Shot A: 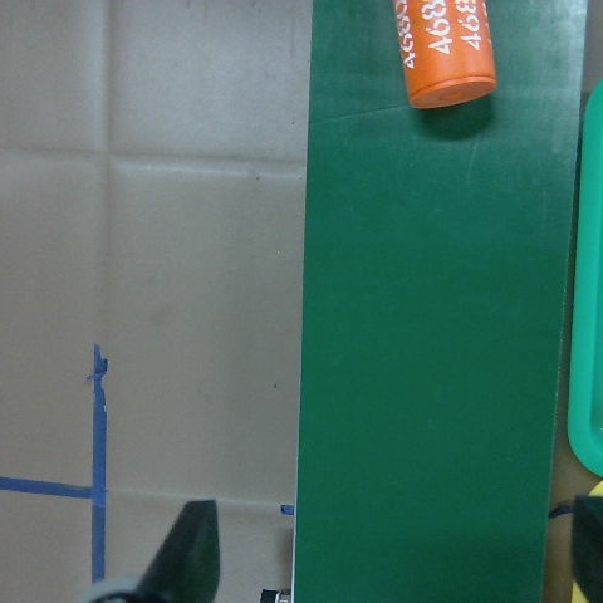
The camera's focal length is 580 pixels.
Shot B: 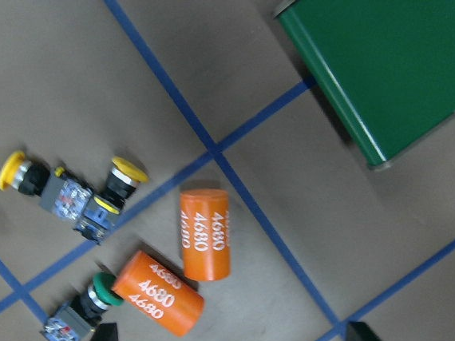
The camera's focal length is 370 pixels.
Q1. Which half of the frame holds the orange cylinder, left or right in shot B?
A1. left

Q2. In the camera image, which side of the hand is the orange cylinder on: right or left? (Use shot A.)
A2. right

